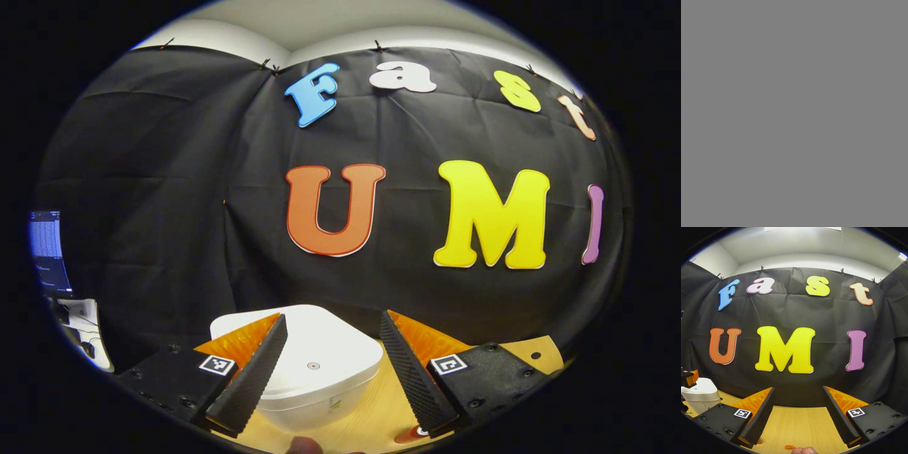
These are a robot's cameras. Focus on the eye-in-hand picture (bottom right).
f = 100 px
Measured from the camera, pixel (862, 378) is 21.6 inches away.
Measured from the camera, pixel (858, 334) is 22.9 inches away.
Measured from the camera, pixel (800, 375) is 22.0 inches away.
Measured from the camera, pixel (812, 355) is 22.5 inches away.
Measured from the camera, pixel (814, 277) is 27.9 inches away.
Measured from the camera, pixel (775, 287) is 26.9 inches away.
